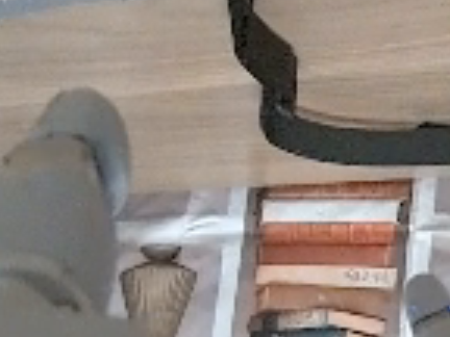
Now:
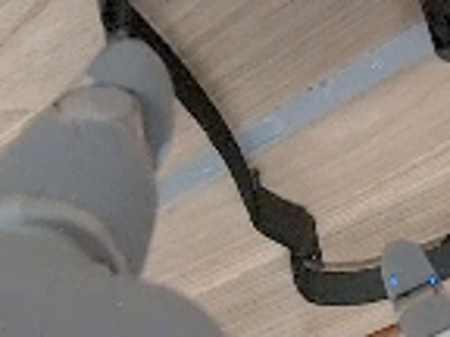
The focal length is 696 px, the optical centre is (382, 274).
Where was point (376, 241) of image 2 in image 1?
[353, 106]
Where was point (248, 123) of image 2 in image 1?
out of view
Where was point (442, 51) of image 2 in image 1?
out of view
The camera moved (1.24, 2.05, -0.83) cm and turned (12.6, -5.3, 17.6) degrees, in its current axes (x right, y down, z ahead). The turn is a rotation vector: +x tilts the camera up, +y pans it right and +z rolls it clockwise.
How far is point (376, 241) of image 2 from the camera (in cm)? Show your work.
Match in image 1: (353, 106)
Lens distortion: small, but non-square pixels can throw off triangulation
Depth ≈ 44.6 cm
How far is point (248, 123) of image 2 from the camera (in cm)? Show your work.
Match in image 1: out of view, so can't triangulate
Depth ≈ 32.5 cm
